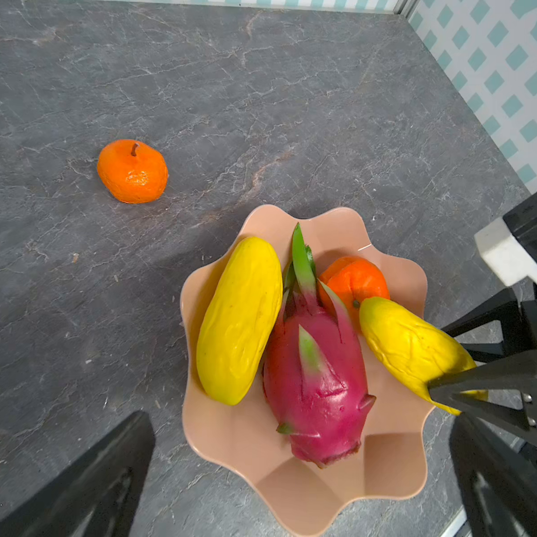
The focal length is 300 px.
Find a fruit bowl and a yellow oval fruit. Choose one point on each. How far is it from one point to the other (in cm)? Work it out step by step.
Fruit bowl: at (233, 437), depth ≈ 22.5 cm
Yellow oval fruit: at (242, 310), depth ≈ 22.1 cm
Difference in the image plane ≈ 9.0 cm
Depth difference = 22.5 - 22.1 = 0.4 cm
Distance = √(difference in the image plane² + depth difference²) = √(9.0² + 0.4²) = 9.0 cm
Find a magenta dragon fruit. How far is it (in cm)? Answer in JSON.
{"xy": [314, 373], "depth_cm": 21.3}
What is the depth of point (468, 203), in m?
0.50
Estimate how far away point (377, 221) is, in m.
0.42
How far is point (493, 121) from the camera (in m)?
0.64
